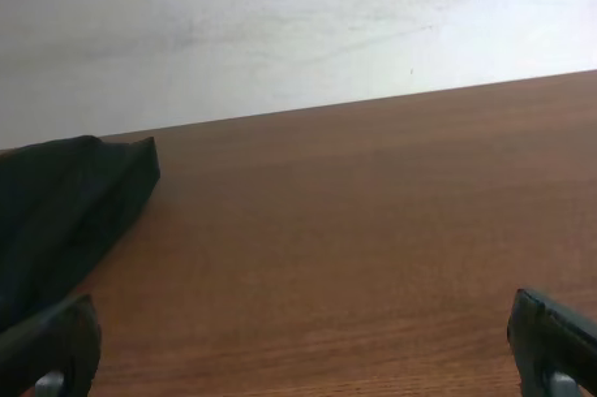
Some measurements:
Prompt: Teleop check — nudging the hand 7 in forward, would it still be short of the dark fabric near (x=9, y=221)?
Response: Yep

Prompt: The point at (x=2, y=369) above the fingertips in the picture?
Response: Nope

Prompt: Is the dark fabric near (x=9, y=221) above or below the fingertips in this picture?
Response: Above

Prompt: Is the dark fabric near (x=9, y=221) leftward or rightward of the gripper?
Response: Left

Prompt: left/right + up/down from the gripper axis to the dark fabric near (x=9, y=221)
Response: Left: 9.7 in and down: 4.9 in

